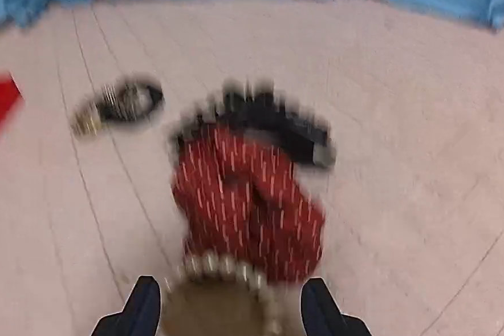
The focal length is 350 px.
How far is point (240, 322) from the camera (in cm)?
17.1
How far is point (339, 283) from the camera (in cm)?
17.5
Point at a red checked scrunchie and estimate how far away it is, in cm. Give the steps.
Position in the image: (242, 200)
Edge pixels: (174, 178), (321, 230)
Apparent span = sqrt((321 - 174)**2 + (230 - 178)**2) = 156 px
Real span ~ 8.6 cm
Distance from the camera = focal length * real span / apparent span = 350 * 8.6 / 156 = 19.3 cm
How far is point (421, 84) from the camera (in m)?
0.255
